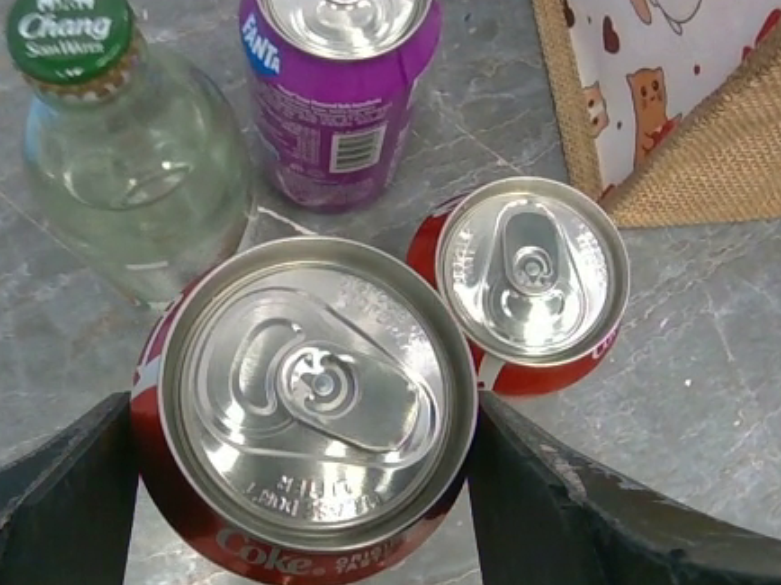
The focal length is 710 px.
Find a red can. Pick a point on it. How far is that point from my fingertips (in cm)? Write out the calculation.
Where the fingertips would meet: pixel (303, 408), depth: about 14.9 cm
Red can: pixel (526, 260), depth: about 19.1 cm
Forward = object depth - fingertip depth = 19.1 - 14.9 = 4.2 cm
Right of the fingertips: about 6.0 cm
Down from the fingertips: about -3.5 cm
Straight-line distance = sqrt(forward^2 + right^2 + down^2) = sqrt(4.2^2 + 6.0^2 + (-3.5)^2) = 8.1 cm
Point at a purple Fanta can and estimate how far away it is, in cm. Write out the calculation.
Pixel: (337, 4)
Edge pixels: (240, 26), (415, 83)
Apparent size = sqrt((415 - 240)^2 + (83 - 26)^2) = 184 px
Actual size: about 5.7 cm
Distance from the camera = focal length * actual size / apparent size = 710 * 5.7 / 184 = 22.0 cm
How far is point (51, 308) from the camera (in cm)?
30.0
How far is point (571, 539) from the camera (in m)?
0.09
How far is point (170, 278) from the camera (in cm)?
21.8
